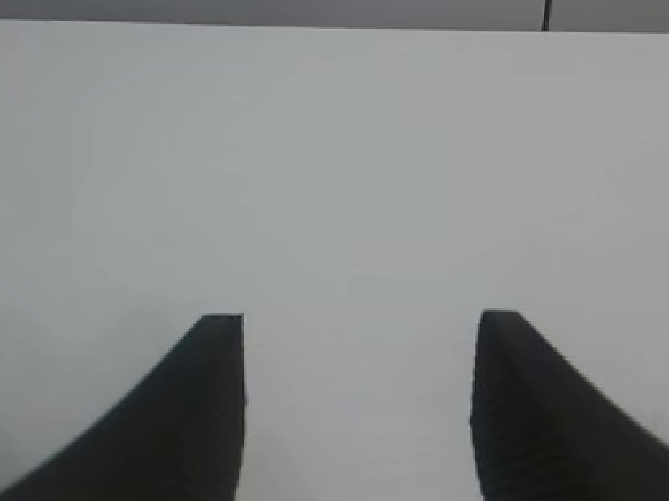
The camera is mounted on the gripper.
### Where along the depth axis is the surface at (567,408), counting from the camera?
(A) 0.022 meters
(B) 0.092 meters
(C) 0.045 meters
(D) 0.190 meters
(B) 0.092 meters

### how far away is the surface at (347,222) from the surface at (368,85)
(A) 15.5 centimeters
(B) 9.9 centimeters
(B) 9.9 centimeters

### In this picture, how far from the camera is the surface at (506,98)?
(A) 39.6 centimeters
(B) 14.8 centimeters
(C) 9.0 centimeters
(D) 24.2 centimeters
(A) 39.6 centimeters

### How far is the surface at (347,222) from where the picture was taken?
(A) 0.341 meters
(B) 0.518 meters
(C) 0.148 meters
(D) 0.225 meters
(A) 0.341 meters

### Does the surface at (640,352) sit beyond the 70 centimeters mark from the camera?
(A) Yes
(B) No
(B) No

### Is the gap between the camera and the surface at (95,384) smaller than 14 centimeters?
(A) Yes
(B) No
(B) No

